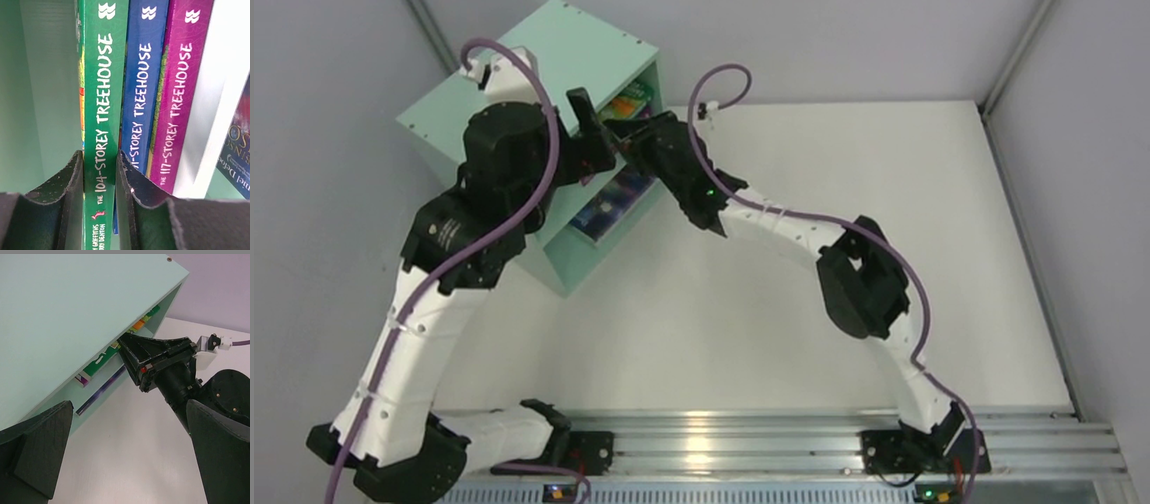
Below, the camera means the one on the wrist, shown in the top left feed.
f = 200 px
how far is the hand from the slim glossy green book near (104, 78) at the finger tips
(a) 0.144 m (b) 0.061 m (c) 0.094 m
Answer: (b)
